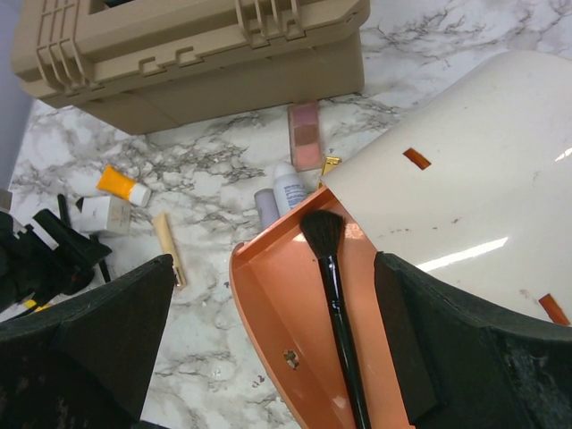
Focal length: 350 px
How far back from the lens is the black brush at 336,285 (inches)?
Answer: The black brush at 336,285 sits about 10.8 in away.
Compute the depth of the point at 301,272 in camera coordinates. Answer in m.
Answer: Approximately 0.299 m.
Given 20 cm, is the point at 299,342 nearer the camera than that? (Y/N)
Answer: N
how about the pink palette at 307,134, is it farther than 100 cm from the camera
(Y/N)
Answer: N
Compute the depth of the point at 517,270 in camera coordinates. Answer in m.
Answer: Close to 0.187 m.
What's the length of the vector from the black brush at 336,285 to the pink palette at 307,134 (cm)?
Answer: I get 29.6 cm.
